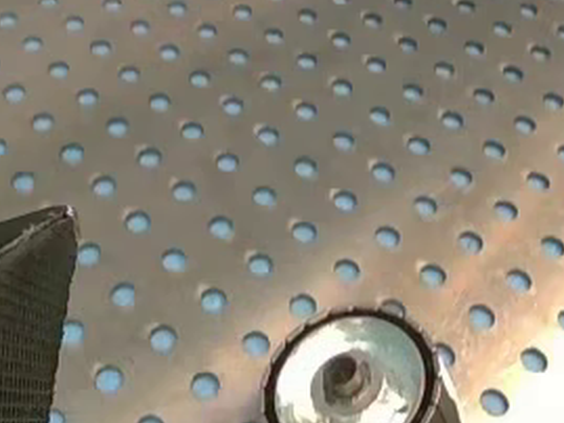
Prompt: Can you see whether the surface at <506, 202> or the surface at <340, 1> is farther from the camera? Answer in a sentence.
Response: The surface at <340, 1> is further away.

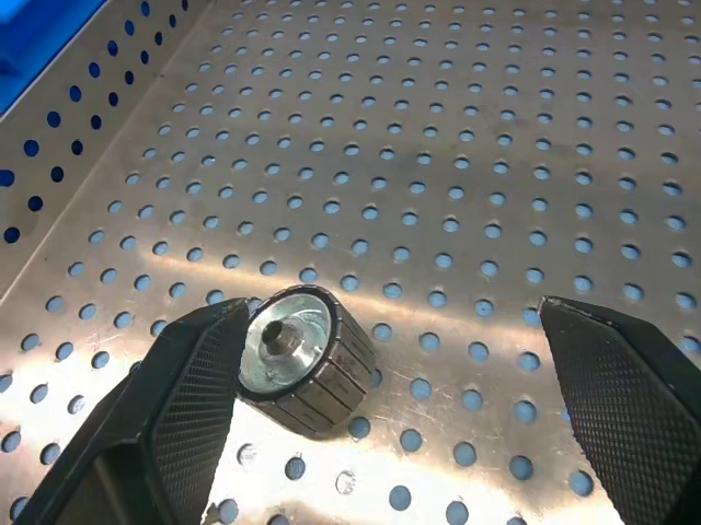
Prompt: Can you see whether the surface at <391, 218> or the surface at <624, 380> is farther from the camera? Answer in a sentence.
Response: The surface at <391, 218> is further away.

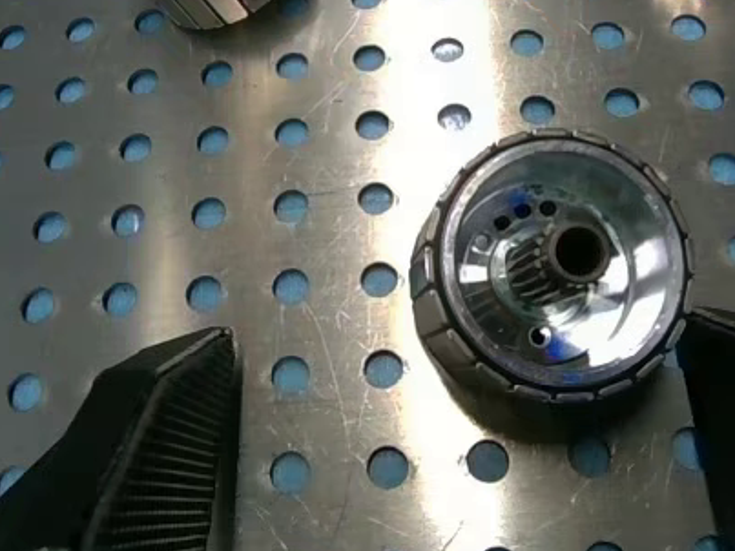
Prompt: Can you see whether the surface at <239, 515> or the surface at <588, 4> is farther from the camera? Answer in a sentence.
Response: The surface at <588, 4> is further away.

